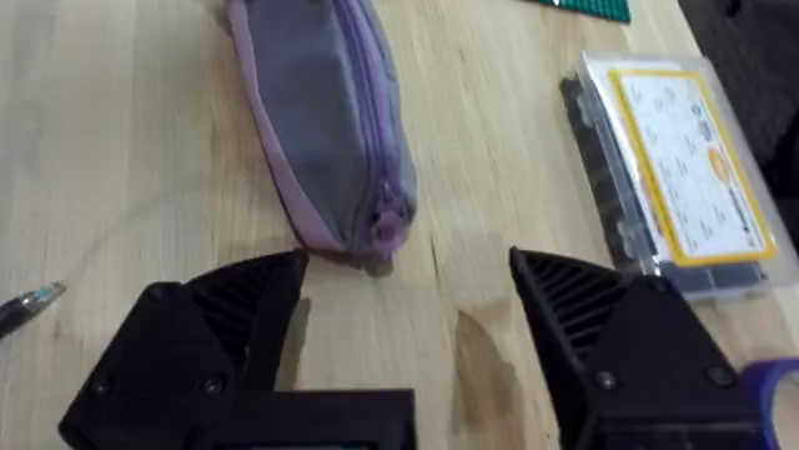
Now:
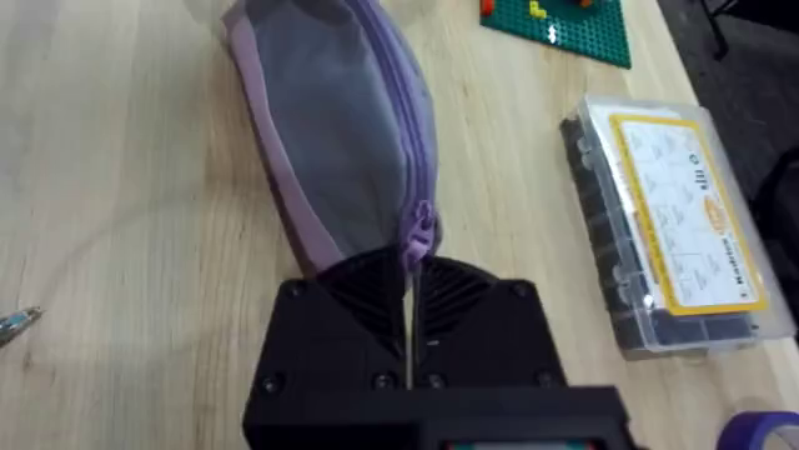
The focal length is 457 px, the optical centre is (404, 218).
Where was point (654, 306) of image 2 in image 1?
[660, 259]
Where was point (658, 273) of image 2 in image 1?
[663, 225]
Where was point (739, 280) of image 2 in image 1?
[746, 229]
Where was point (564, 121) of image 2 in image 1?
[564, 81]
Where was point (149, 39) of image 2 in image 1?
[148, 22]
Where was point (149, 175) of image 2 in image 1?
[157, 153]
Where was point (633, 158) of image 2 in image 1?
[634, 112]
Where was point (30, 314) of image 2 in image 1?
[56, 287]
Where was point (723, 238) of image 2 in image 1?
[728, 187]
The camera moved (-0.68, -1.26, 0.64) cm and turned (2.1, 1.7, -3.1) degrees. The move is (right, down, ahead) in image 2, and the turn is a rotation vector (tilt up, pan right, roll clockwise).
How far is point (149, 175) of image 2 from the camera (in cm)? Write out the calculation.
Same point in image 1: (157, 153)
Lens distortion: small
With the camera's turn undone = (157, 153) rotated by (-2.1, -1.7, 3.1) degrees = (144, 155)
Shift in y = 155 - 175 = -20 px
Pixels from centre = 155 - 218 = -63 px
Depth = (focal length * move down - pixels from centre * move ahead) / shift = (457 * (-1.26) - (-63) * 0.64) / (-20) = (-575.82 - (-40.32)) / (-20) = -535.5 / (-20) = 26.8 cm
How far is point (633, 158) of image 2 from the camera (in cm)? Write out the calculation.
Same point in image 1: (634, 112)
Lens distortion: small
With the camera's turn undone = (634, 112) rotated by (-2.1, -1.7, 3.1) degrees = (620, 143)
Shift in y = 143 - 158 = -15 px
Pixels from centre = 143 - 218 = -75 px
Depth = (focal length * move down - pixels from centre * move ahead) / shift = (457 * (-1.26) - (-75) * 0.64) / (-15) = (-575.82 - (-48)) / (-15) = -527.82 / (-15) = 35.2 cm
